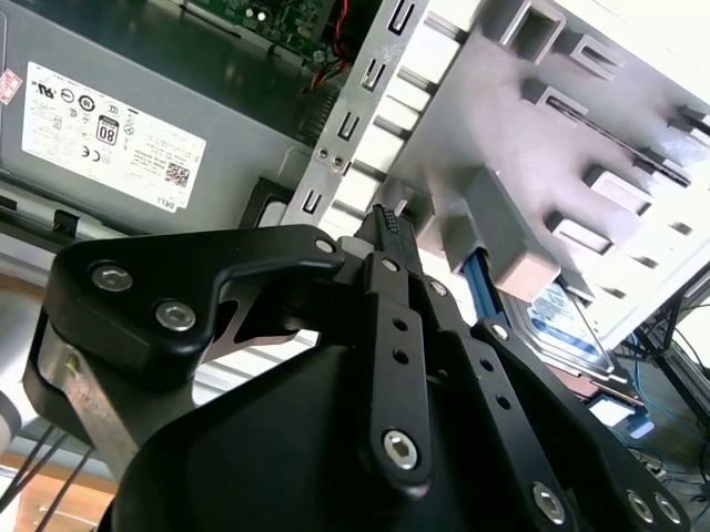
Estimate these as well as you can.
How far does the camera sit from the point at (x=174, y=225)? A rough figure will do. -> 22 cm.
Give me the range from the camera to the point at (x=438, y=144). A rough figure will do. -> Somewhere near 35 cm.
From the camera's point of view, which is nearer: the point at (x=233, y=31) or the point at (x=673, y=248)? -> That's the point at (x=233, y=31).
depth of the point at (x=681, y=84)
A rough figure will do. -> Approximately 32 cm.
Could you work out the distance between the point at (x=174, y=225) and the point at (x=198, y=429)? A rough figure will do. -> 18 cm
